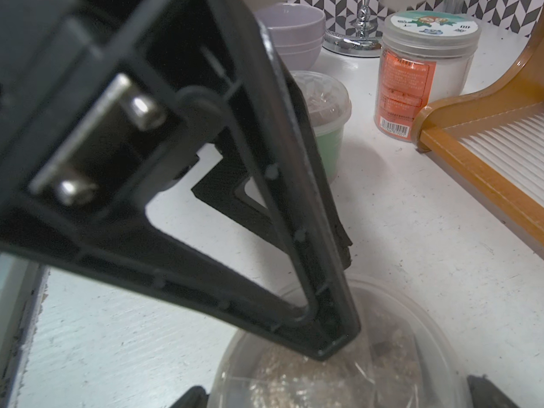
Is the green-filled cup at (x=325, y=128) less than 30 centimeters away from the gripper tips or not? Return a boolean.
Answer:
true
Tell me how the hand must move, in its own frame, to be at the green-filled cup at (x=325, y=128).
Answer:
0.3 centimeters right, then 5.5 centimeters up, then 14.5 centimeters forward
